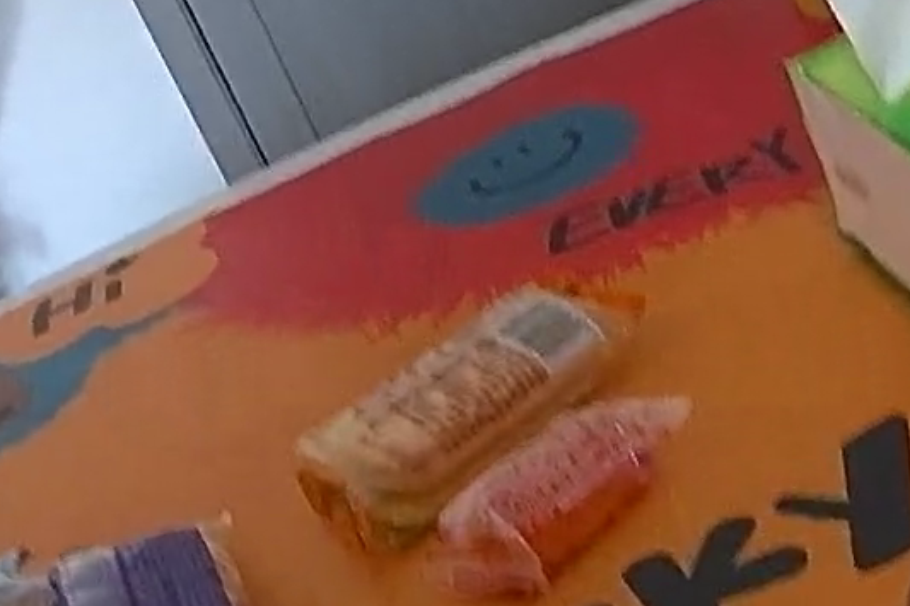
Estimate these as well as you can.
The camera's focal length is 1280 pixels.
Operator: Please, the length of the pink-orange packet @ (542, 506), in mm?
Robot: Looks like 66 mm.
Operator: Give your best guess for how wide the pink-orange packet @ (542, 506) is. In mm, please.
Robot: Probably around 28 mm.
